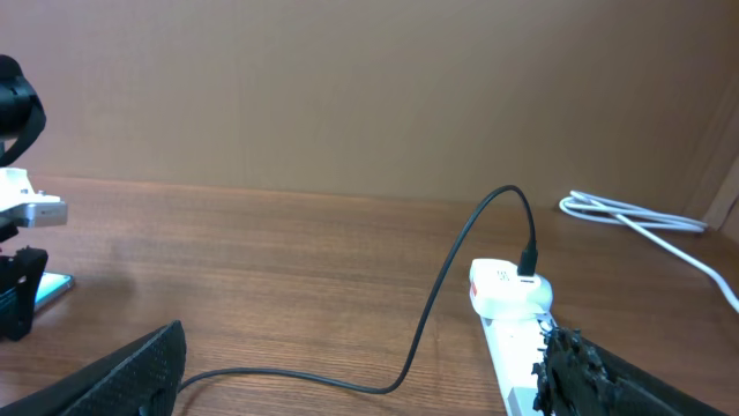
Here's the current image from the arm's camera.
Relative to the camera, the spot at pixel (676, 97) is deeper than the spot at pixel (57, 242) by 8cm.
Judging by eye, the spot at pixel (223, 117) is 59cm from the camera.
Straight-line distance, the spot at pixel (253, 343) to the spot at pixel (676, 97): 65cm.
The distance between the lens and the spot at pixel (379, 41) is 53cm.
The distance from the camera to the spot at pixel (529, 113) is 56cm.
The distance from the camera to the spot at pixel (253, 343) is 33cm.
Seen from the camera, the spot at pixel (669, 348) lies at a depth of 35cm.
